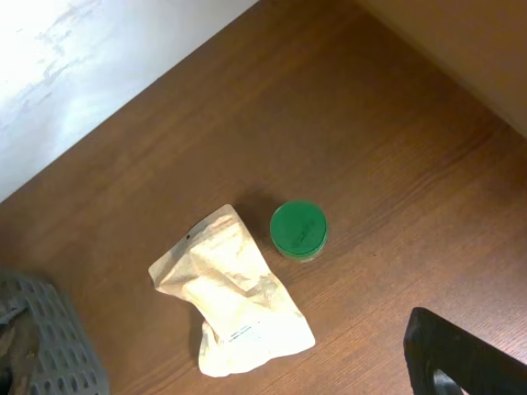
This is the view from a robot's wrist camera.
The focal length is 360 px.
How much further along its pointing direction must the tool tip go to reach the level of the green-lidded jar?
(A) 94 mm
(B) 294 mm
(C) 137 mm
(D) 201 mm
(B)
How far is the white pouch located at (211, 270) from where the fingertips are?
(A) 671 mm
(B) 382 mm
(B)
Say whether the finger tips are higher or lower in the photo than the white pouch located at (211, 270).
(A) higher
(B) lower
(B)
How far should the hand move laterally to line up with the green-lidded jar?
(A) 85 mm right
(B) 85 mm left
(A)
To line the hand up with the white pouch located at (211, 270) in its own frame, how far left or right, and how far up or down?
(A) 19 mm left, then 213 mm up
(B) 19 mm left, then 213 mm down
(B)
